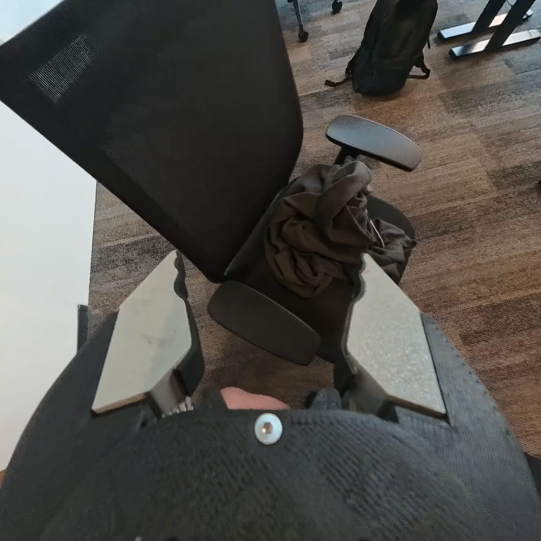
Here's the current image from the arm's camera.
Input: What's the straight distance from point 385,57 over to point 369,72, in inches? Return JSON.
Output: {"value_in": 3.9}
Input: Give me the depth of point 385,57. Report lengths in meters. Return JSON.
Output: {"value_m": 1.234}
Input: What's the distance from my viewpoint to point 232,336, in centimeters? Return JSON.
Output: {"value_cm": 107.6}
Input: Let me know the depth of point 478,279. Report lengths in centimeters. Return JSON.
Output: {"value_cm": 106.7}
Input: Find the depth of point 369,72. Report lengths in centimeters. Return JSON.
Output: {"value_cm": 132.1}
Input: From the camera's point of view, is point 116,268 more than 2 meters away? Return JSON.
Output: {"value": false}
